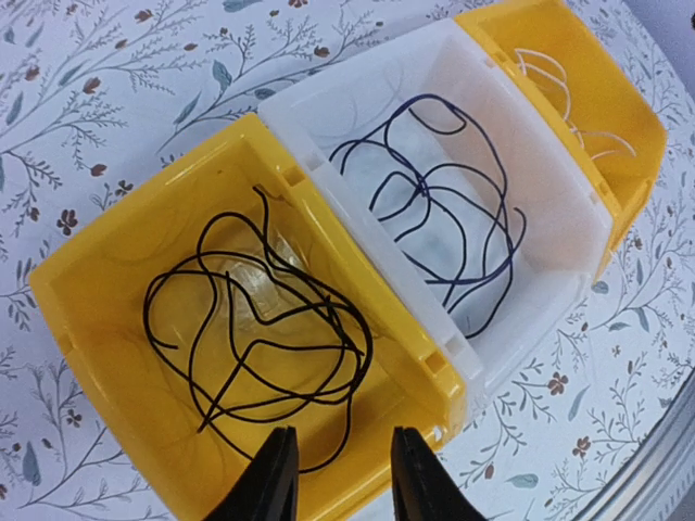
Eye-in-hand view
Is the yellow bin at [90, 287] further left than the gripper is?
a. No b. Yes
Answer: b. Yes
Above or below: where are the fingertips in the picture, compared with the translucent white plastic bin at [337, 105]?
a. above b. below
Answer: b. below
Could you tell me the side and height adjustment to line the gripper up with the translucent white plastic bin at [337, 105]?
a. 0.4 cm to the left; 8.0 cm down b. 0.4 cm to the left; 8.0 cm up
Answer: b. 0.4 cm to the left; 8.0 cm up
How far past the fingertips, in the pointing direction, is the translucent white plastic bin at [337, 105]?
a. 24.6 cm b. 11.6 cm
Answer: b. 11.6 cm
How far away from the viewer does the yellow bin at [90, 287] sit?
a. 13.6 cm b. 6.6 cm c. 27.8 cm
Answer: a. 13.6 cm
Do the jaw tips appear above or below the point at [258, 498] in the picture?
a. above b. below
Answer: a. above
